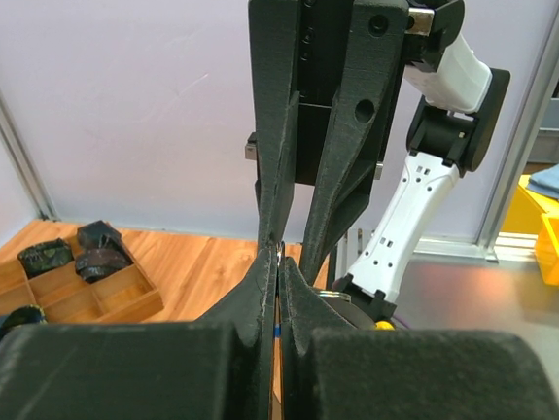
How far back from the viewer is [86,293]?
2.129ft

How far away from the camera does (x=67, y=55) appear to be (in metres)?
0.717

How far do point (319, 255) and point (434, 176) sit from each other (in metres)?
0.366

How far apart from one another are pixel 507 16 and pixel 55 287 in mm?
873

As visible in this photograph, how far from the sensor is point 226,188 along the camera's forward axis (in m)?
0.827

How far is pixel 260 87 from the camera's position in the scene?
6.45 inches

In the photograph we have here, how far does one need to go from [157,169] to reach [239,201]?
7.50 inches

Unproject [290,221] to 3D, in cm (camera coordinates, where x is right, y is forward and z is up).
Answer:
(2.4, 84.9, -2.5)

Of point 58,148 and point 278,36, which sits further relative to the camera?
point 58,148

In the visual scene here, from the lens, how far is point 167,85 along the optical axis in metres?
0.717

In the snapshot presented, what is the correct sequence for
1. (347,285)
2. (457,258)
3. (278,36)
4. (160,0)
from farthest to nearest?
(457,258) → (160,0) → (347,285) → (278,36)

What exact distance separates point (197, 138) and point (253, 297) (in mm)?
712

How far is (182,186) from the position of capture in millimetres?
842

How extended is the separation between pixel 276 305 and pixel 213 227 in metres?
0.814

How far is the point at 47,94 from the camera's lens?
769mm

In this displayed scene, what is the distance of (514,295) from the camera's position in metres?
0.668

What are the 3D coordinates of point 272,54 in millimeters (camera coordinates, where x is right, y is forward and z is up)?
(-3, 160, 65)

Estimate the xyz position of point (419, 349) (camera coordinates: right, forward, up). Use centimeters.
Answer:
(1.2, 3.3, -1.2)

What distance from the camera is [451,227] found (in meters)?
0.783

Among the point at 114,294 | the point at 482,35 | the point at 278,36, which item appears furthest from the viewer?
the point at 114,294

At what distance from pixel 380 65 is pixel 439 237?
71.7 cm

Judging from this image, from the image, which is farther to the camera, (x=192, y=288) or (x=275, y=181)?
(x=192, y=288)

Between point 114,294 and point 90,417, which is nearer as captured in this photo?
point 90,417
